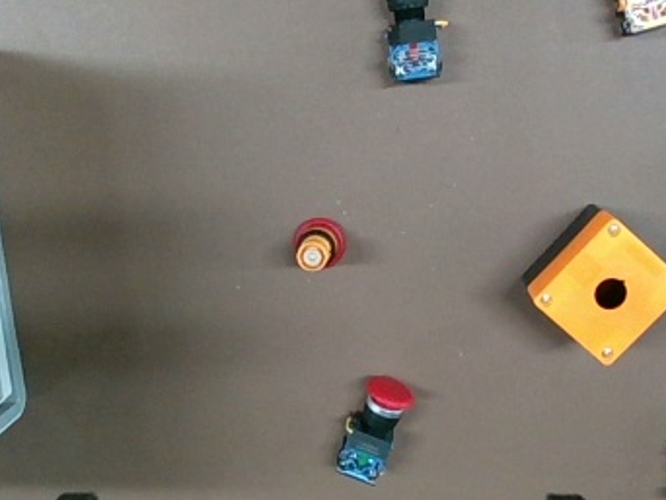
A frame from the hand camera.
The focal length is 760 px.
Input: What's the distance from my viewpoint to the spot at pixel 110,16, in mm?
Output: 548
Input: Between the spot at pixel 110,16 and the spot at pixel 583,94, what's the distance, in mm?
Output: 340
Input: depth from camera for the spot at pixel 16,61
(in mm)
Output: 563
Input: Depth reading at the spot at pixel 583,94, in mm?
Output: 524
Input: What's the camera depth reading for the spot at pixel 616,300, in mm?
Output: 500
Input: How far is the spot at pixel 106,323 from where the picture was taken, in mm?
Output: 602
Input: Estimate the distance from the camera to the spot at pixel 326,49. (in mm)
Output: 537
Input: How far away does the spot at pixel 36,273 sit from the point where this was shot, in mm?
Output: 599
